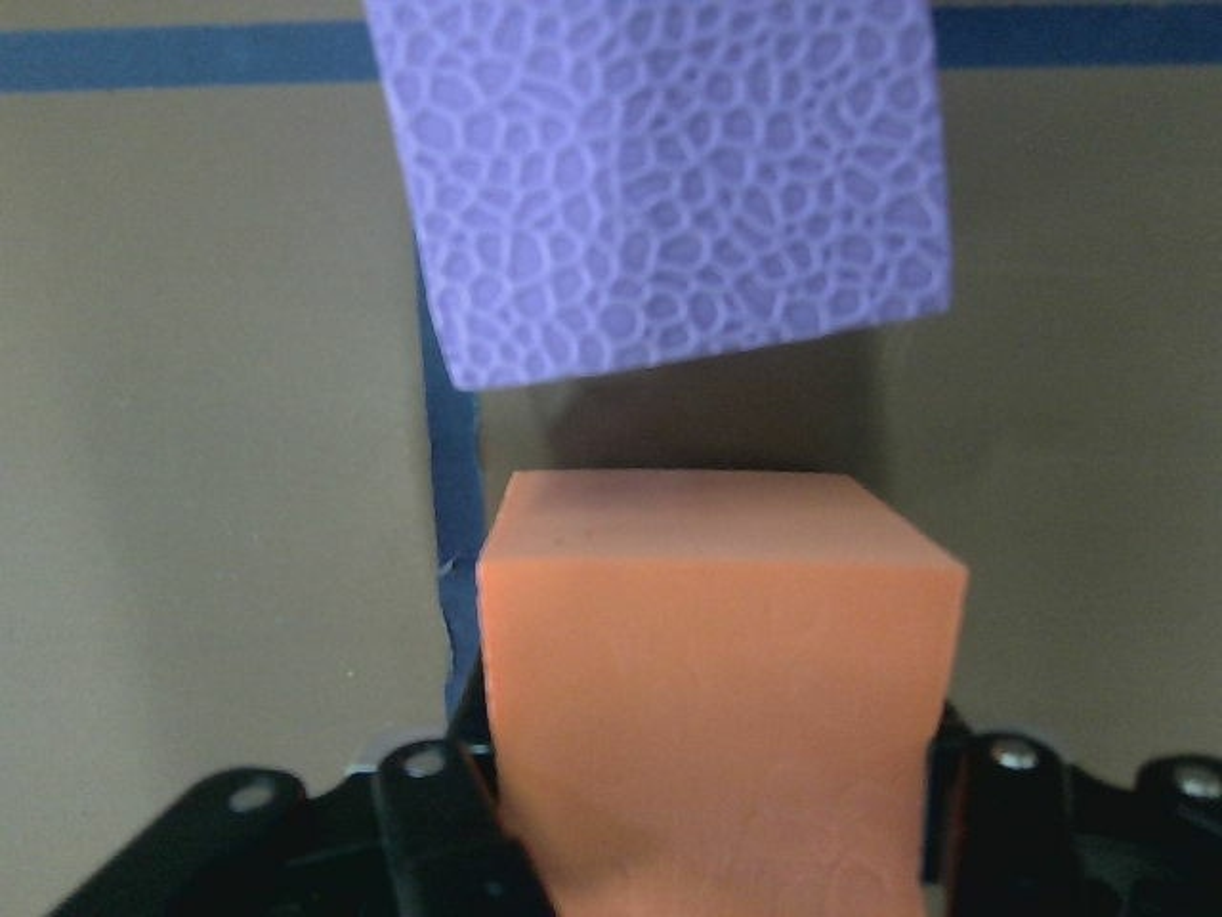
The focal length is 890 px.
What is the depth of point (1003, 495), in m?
0.171
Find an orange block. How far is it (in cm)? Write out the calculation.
Pixel: (718, 648)
Edges: (487, 694), (944, 694)
Size in the image = 944 − 487 = 457 px
Physical size ≈ 5.9 cm
Distance from the camera = focal length × physical size / size in the image = 890 × 5.9 / 457 = 11.5 cm
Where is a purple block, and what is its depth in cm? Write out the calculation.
Pixel: (652, 182)
Edges: (411, 196), (942, 148)
Size in the image = √((942 − 411)² + (196 − 148)²) = 533 px
Physical size ≈ 5.8 cm
Distance from the camera = focal length × physical size / size in the image = 890 × 5.8 / 533 = 9.7 cm
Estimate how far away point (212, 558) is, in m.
0.176
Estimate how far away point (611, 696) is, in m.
0.117
